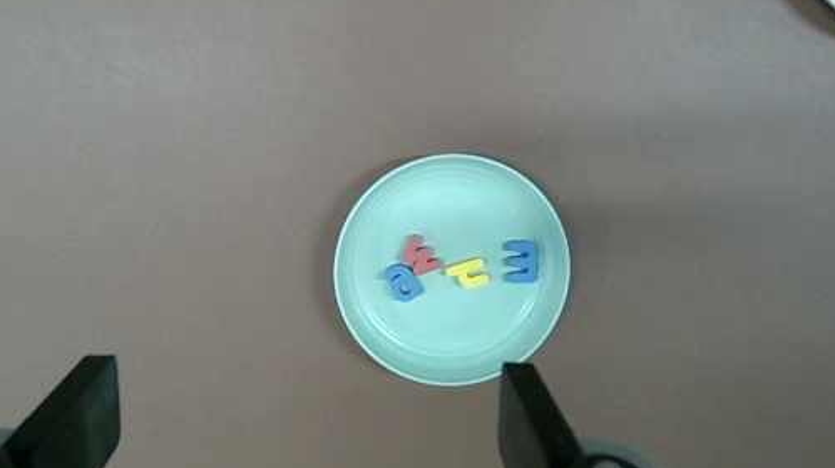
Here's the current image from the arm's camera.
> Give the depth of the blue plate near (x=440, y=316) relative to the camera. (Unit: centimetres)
The blue plate near (x=440, y=316) sits about 56.9 cm away.
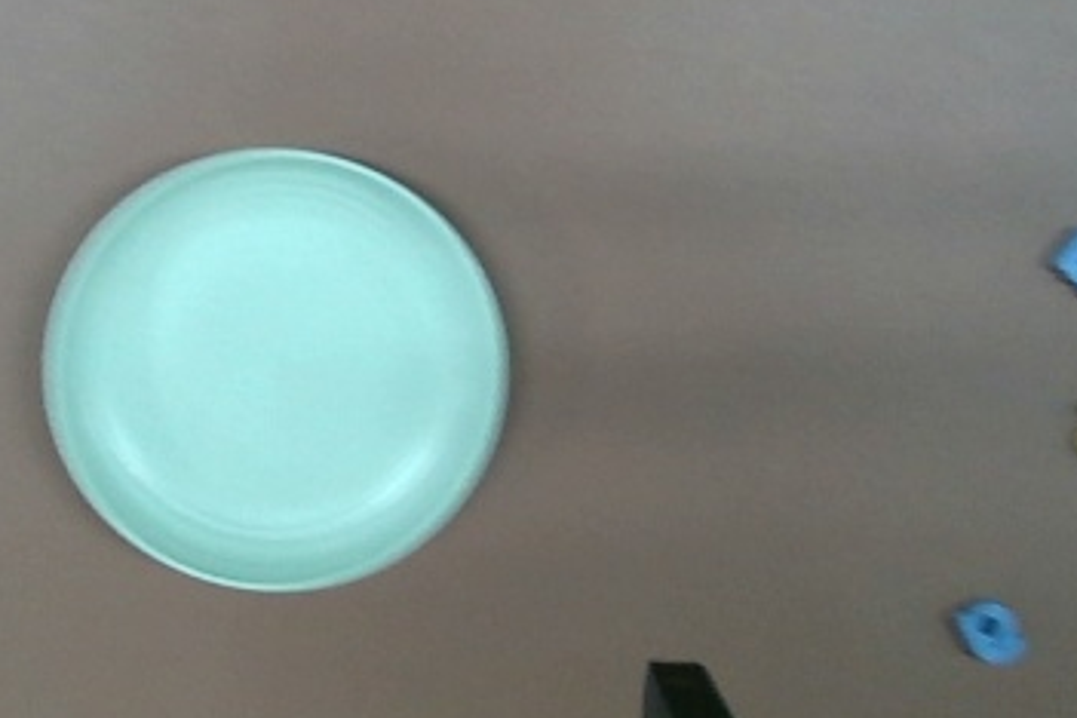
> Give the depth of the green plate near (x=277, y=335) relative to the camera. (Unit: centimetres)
The green plate near (x=277, y=335) sits about 54.4 cm away.
